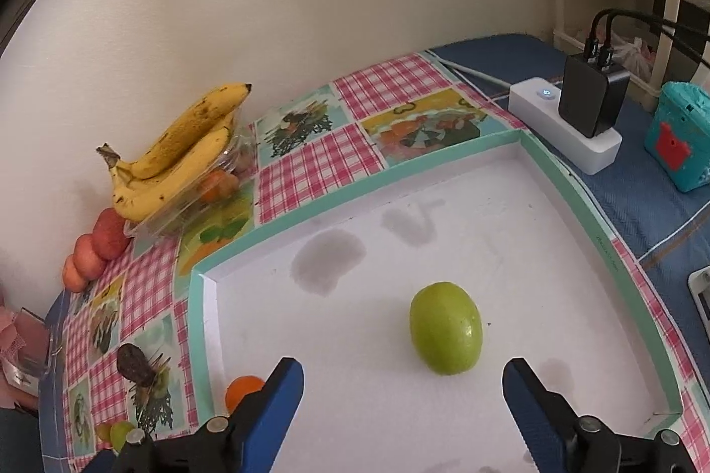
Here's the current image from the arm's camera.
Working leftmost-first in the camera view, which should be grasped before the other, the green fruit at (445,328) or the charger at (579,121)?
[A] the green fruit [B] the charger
A
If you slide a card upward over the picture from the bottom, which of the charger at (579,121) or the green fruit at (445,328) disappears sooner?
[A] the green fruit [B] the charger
A
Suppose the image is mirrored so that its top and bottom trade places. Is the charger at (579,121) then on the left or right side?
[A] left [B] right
B
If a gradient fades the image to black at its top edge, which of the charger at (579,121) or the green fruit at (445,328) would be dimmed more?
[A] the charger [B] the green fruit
A
